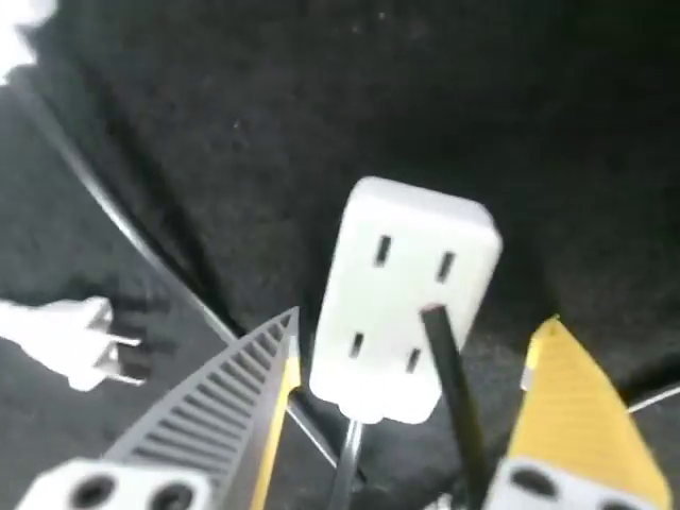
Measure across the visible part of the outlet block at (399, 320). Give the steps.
True span ≈ 5.2 cm
Edges: (373, 423), (432, 191)
Span in pixels = √((432 − 373)² + (423 − 191)²) = 239 px
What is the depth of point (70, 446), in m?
0.154
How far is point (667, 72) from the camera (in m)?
0.090
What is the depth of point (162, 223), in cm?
12.0
